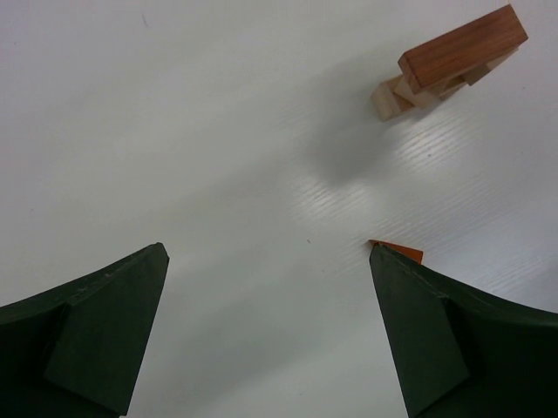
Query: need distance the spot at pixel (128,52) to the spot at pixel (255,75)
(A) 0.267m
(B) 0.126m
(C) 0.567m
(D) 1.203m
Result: (B)
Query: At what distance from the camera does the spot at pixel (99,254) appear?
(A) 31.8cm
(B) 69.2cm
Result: (A)
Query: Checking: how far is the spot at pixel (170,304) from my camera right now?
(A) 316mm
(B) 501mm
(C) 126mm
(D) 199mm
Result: (A)
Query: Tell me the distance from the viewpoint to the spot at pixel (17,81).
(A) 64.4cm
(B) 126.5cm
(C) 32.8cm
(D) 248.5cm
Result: (C)
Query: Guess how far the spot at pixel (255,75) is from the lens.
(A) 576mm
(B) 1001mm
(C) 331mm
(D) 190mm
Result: (C)
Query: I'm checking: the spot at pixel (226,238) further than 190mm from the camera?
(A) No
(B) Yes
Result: (B)
